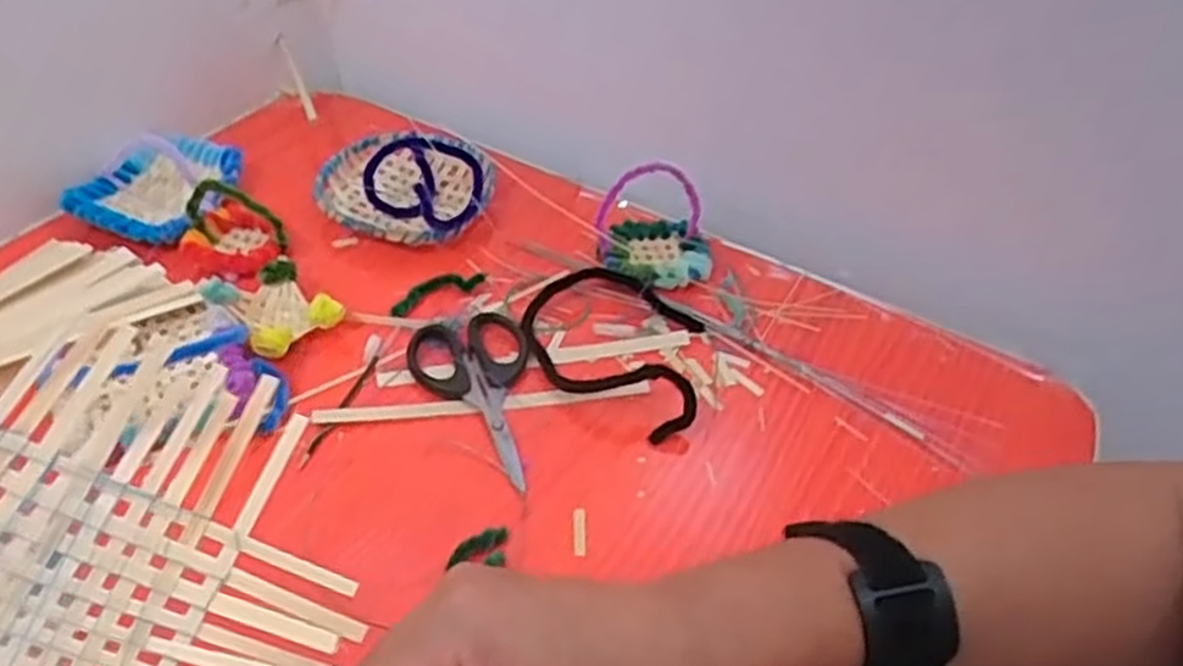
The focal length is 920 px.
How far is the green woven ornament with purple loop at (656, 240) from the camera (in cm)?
54.9
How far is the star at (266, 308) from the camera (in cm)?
49.7
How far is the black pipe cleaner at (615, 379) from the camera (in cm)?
50.3
